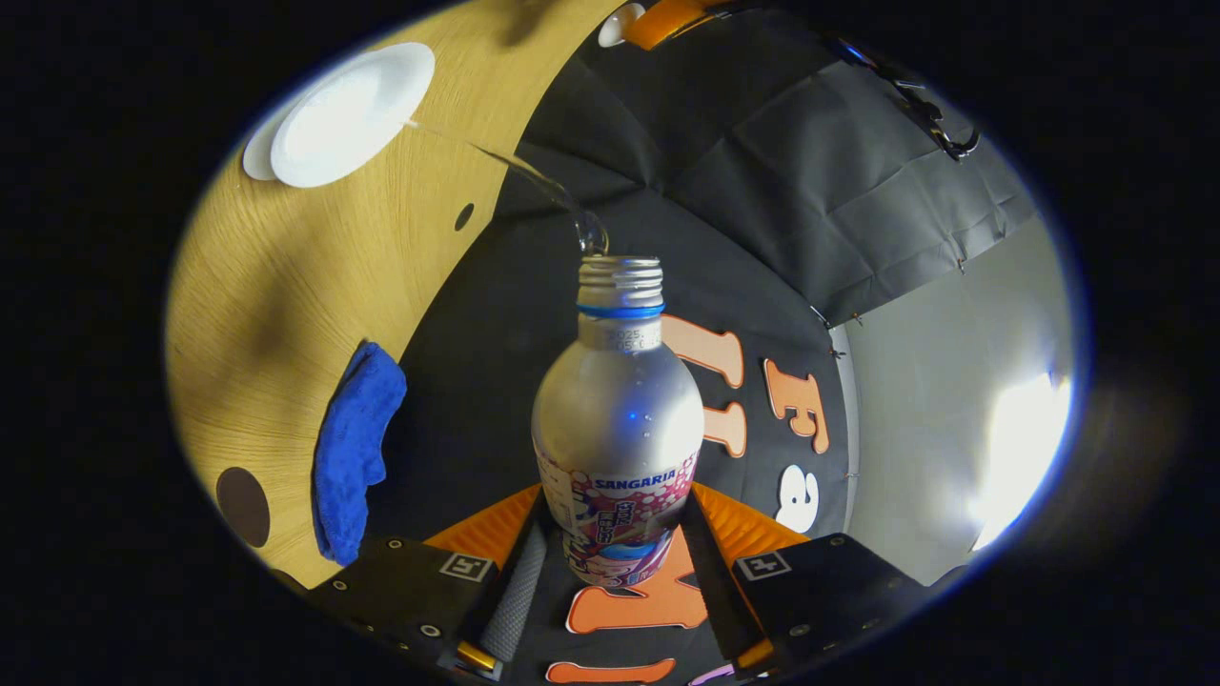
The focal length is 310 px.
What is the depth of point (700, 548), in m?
0.09
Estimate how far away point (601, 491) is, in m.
0.09
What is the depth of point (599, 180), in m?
0.67
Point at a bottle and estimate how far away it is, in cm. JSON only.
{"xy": [616, 427], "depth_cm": 8.1}
